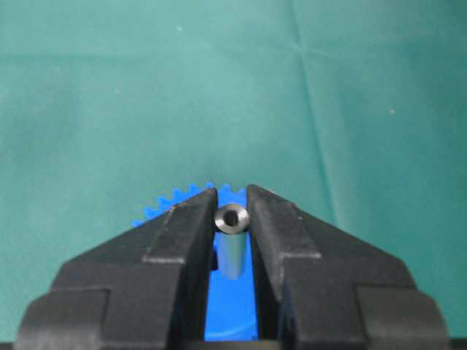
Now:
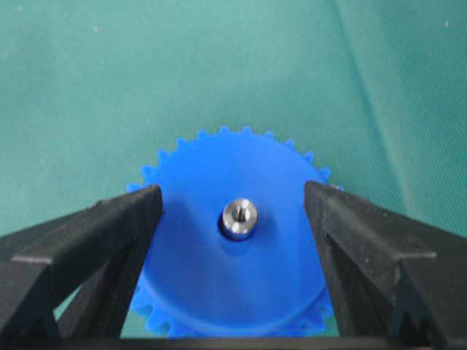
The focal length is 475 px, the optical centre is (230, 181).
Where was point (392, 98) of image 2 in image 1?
[342, 169]
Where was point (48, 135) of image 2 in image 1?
[72, 174]
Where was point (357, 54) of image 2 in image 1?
[319, 131]
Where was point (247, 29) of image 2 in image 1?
[235, 103]
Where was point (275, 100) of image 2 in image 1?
[251, 162]
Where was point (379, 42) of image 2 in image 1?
[337, 123]
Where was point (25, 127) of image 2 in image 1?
[55, 166]
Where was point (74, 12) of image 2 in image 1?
[99, 76]
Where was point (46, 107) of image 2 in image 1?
[72, 152]
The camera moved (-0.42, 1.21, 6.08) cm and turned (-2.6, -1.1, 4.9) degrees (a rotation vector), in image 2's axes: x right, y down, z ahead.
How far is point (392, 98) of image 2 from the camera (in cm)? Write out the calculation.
Same point in image 1: (342, 169)
Lens distortion: small
Corrected for the turn = (342, 169) rotated by (2.6, 1.1, -4.9) degrees = (350, 137)
Disparity in x = 350 - 392 = -42 px
Pixels from centre = 350 - 230 = 120 px
Depth = (focal length · move right - pixels from centre · move ahead) / disparity = (475 · (-0.42) - 120 · 6.08) / (-42) = (-199.5 - 729.6) / (-42) = -929.1 / (-42) = 22.1 cm
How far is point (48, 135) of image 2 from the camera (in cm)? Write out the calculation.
Same point in image 1: (72, 174)
Lens distortion: small
Corrected for the turn = (72, 174) rotated by (2.6, 1.1, -4.9) degrees = (81, 166)
Disparity in x = 81 - 48 = 33 px
Pixels from centre = 81 - 230 = -149 px
Depth = (focal length · move right - pixels from centre · move ahead) / disparity = (475 · (-0.42) - (-149) · 6.08) / 33 = (-199.5 - (-905.92)) / 33 = 706.42 / 33 = 21.4 cm
